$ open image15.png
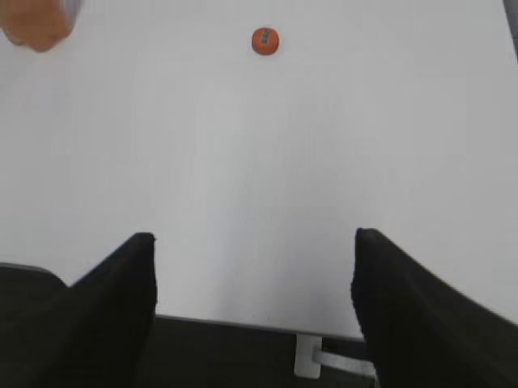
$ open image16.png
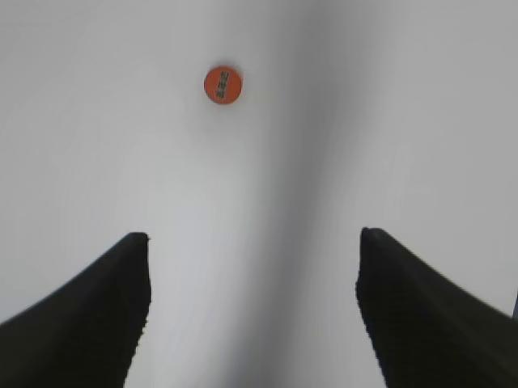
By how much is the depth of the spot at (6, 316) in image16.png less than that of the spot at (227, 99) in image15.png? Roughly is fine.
7 cm
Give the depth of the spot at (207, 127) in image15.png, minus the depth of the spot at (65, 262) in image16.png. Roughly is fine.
6 cm
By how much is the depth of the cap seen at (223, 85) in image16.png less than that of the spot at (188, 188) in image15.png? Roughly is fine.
5 cm
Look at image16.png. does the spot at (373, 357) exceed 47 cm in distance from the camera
no
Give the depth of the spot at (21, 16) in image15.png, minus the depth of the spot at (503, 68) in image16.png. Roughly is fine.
5 cm
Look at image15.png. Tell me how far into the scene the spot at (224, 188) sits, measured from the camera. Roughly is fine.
36 cm
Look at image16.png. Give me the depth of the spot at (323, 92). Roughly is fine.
32 cm
